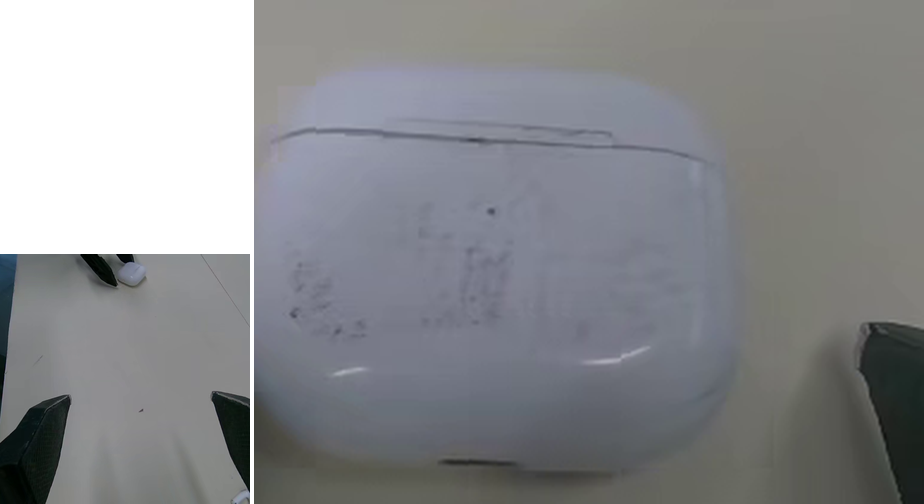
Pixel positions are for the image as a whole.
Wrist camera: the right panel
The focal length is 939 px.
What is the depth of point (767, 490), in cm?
10.1
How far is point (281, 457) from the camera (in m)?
0.102
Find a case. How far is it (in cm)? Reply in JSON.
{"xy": [488, 264], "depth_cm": 8.9}
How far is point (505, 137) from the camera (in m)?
0.095
